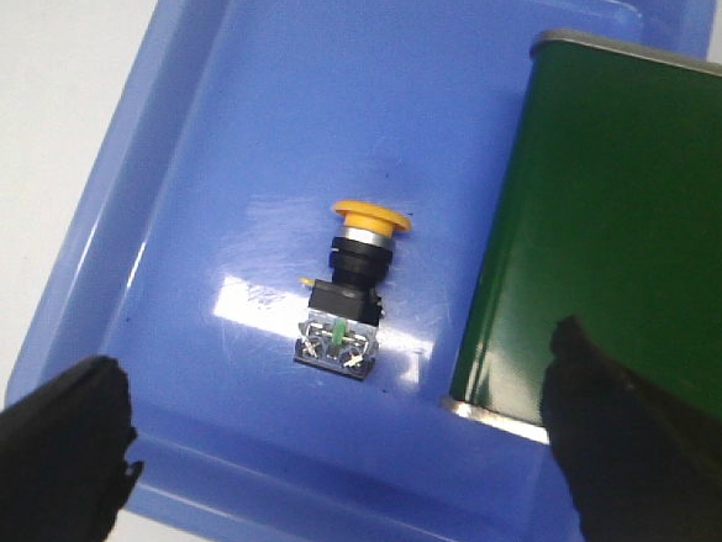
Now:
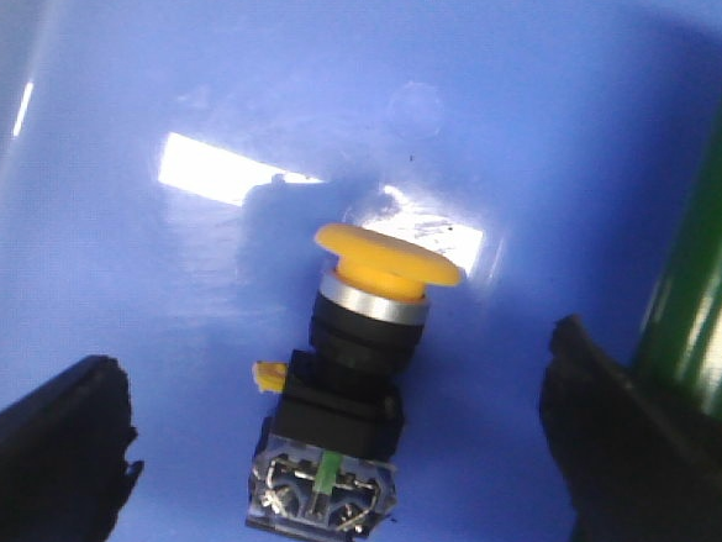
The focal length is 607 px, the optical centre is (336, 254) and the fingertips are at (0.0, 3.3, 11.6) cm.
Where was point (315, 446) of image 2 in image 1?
[332, 314]
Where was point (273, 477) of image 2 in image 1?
[309, 334]
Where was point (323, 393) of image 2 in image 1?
[336, 286]
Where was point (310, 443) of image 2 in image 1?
[329, 313]
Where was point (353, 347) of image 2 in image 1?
[353, 259]
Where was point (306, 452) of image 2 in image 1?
[327, 319]
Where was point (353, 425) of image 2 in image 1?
[353, 302]
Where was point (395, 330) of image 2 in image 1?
[376, 249]
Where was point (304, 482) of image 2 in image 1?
[326, 336]
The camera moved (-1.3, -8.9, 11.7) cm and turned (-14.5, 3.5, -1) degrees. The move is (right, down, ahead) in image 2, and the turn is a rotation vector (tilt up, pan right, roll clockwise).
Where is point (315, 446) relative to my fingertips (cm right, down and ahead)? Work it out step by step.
In image 1: (332, 314)
Lens distortion: small
Corrected for the turn = (332, 314) rotated by (14.5, -3.5, 1) degrees = (295, 159)
Disparity in y = 159 - 446 = -287 px
Pixels from centre = 159 - 254 = -95 px
Depth = (focal length × move down - pixels from centre × move ahead) / disparity = (607 × (-8.9) - (-95) × 11.7) / (-287) = (-5402.3 - (-1111.5)) / (-287) = -4290.8 / (-287) = 15.0 cm
Right of the camera = (x - centre x) × depth / focal length = (315 - 336) × 15.0 / 607 = -0.5 cm
Down from the camera = (y - centre y) × depth / focal length = (446 - 254) × 15.0 / 607 = 4.7 cm
Offset = (right, down, depth) - fingertips = (-0.5, 4.7, 15.0) - (0.0, 3.3, 11.6) = (-0.5, 1.4, 3.4) cm
Between the fingers? no
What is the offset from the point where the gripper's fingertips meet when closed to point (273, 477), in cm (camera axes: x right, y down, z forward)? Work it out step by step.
In image 1: (309, 334)
Lens distortion: small
Corrected for the turn = (309, 334) rotated by (14.5, -3.5, 1) degrees = (272, 179)
Disparity in y = 179 - 477 = -298 px
Pixels from centre = 179 - 254 = -75 px
Depth = (focal length × move down - pixels from centre × move ahead) / disparity = (607 × (-8.9) - (-75) × 11.7) / (-298) = (-5402.3 - (-877.5)) / (-298) = -4524.8 / (-298) = 15.2 cm
Right of the camera = (x - centre x) × depth / focal length = (273 - 336) × 15.2 / 607 = -1.6 cm
Down from the camera = (y - centre y) × depth / focal length = (477 - 254) × 15.2 / 607 = 5.6 cm
Offset = (right, down, depth) - fingertips = (-1.6, 5.6, 15.2) - (0.0, 3.3, 11.6) = (-1.6, 2.3, 3.6) cm
Between the fingers? no
